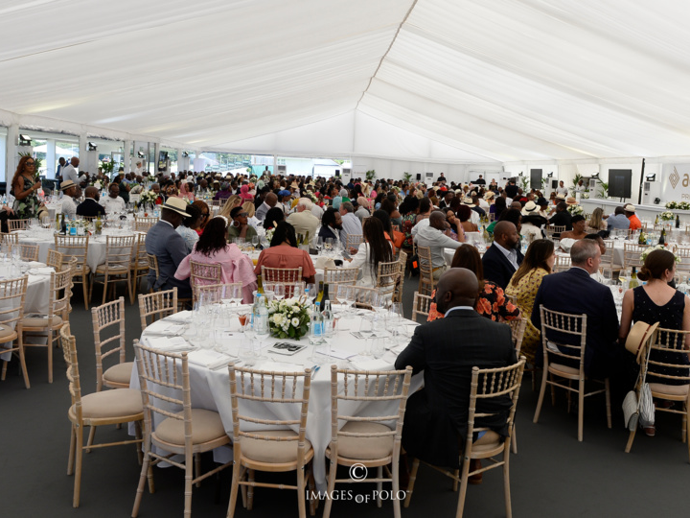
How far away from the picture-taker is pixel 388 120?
115ft

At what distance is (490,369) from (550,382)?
1.84 metres

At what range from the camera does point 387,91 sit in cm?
2410

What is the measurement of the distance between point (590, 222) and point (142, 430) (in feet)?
28.8

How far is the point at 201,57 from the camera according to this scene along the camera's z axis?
10.2 meters

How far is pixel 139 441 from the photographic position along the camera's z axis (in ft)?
12.9

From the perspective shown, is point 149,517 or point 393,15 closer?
point 149,517

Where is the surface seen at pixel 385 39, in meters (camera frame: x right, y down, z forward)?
(0.87, -4.67, 13.86)

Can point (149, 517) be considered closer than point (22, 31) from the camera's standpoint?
Yes

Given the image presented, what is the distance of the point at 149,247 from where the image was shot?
7199 millimetres

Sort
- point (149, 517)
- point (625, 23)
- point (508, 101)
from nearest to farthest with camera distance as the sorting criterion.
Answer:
1. point (149, 517)
2. point (625, 23)
3. point (508, 101)

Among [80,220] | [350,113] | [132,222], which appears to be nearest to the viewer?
[80,220]

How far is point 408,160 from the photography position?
36496mm

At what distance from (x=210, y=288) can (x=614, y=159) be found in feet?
70.6

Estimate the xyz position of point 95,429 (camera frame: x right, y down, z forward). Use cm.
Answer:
(-170, 116, 449)

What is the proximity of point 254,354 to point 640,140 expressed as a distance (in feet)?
55.7

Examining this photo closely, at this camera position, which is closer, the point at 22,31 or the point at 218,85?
the point at 22,31

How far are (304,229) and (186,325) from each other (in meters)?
4.81

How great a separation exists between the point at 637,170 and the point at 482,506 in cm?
2076

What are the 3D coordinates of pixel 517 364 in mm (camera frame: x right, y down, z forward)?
(894, 550, 3363)

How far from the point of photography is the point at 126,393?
3946 mm

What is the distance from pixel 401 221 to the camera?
11.6m

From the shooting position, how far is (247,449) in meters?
3.34
